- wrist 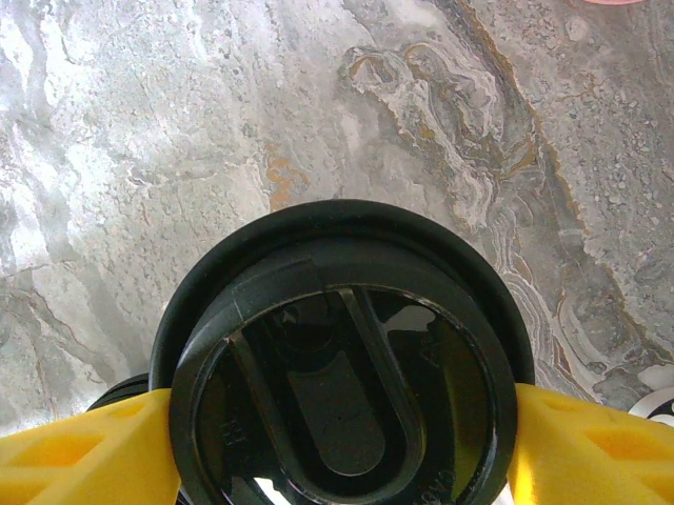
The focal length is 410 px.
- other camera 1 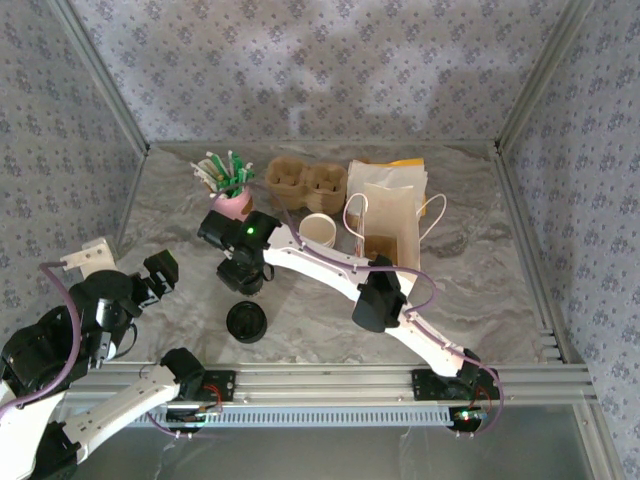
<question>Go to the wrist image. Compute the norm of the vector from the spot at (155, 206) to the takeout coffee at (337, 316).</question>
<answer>Roughly 15.2 centimetres.</answer>
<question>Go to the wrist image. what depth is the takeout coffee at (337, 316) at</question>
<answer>Its depth is about 7.9 centimetres.</answer>
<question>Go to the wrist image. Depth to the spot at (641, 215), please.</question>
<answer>The spot at (641, 215) sits about 20.0 centimetres away.</answer>
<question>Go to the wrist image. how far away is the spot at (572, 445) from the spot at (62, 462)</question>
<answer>8.5 centimetres</answer>
